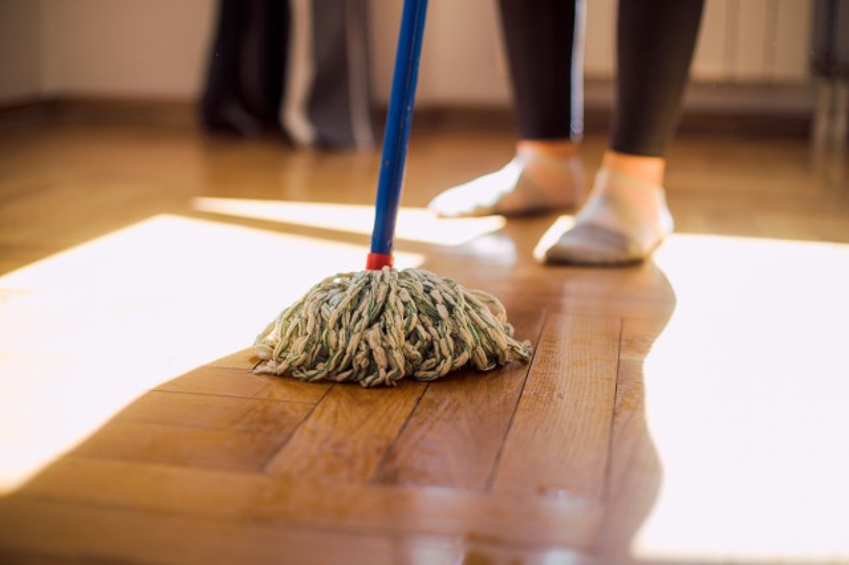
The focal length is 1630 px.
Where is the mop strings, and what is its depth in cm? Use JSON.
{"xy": [386, 329], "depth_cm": 152.6}
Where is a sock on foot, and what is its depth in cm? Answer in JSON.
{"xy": [516, 188], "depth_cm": 215.9}
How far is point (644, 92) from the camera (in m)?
1.940
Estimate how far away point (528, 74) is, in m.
2.123
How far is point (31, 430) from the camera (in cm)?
143.0
